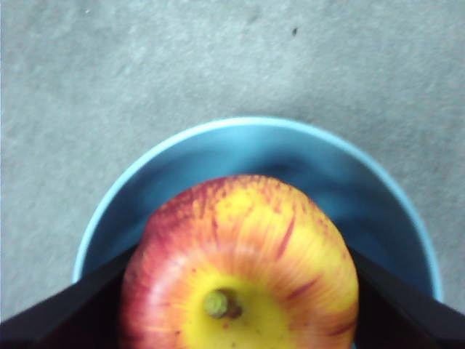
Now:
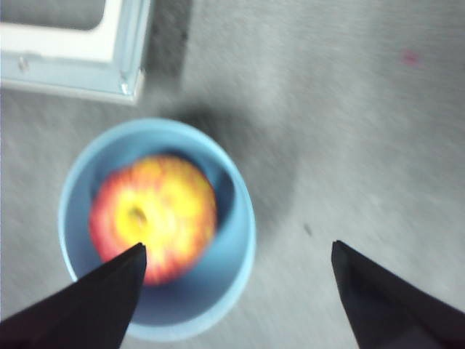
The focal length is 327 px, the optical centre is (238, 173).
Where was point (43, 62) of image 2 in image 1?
out of view
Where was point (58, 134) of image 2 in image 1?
[78, 113]
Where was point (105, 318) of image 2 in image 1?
on the gripper
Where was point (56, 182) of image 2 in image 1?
[55, 181]
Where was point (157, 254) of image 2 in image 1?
out of view
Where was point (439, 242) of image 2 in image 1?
out of view
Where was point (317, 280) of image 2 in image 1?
out of view
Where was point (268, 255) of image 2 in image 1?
out of view
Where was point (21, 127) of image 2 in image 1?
[22, 89]
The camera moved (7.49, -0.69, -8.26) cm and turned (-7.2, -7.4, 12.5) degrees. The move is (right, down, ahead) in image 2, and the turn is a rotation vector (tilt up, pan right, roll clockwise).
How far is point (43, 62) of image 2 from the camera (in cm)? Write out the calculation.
Same point in image 1: out of view, so can't triangulate
Depth ≈ 22.0 cm
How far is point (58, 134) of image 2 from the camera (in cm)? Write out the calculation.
Same point in image 1: (78, 113)
Lens distortion: small
Corrected for the turn = (78, 113) rotated by (7.2, 7.4, -12.5) degrees = (111, 105)
Parallax in x = 111 - 58 = 53 px
Pixels from centre = 111 - 238 = -127 px
Depth = (focal length × move right - pixels from centre × move ahead) / parallax = (327 × 7.49 - (-127) × (-8.26)) / 53 = (2449.23 - 1049.02) / 53 = 1400.21 / 53 = 26.4 cm
